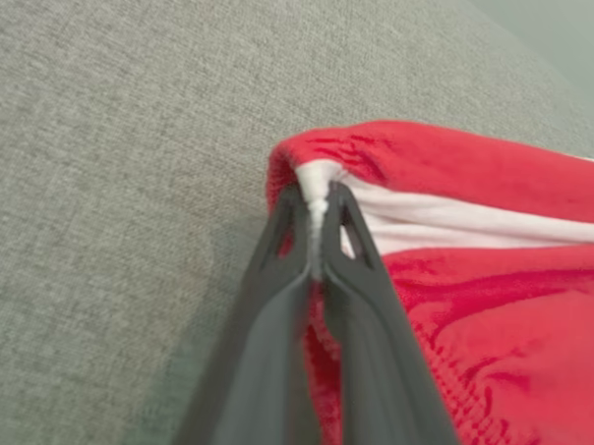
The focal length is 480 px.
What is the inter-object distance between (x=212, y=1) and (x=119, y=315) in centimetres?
11.1

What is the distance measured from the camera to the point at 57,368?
0.326 feet

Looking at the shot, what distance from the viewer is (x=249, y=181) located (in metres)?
0.139

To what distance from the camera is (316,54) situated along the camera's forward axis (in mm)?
179

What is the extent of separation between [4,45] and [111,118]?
0.103 ft

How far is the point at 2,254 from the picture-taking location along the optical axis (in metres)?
0.101

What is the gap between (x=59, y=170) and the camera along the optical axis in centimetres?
11.2

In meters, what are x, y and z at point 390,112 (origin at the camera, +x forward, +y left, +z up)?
(0.188, -0.038, 0.044)

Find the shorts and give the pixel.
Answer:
(556, 325)

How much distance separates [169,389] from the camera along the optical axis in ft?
0.357

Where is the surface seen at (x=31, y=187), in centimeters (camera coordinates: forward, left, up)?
(10.8, 6.0, 0.8)

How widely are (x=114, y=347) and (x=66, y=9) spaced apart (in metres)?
0.093

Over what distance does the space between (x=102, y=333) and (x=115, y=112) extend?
0.057m

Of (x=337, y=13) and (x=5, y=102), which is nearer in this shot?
(x=5, y=102)

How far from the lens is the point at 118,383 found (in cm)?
10.4

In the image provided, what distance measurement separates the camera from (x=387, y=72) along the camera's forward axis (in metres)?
0.199

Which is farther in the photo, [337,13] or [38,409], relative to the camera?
[337,13]

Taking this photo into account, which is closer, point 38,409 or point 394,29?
point 38,409
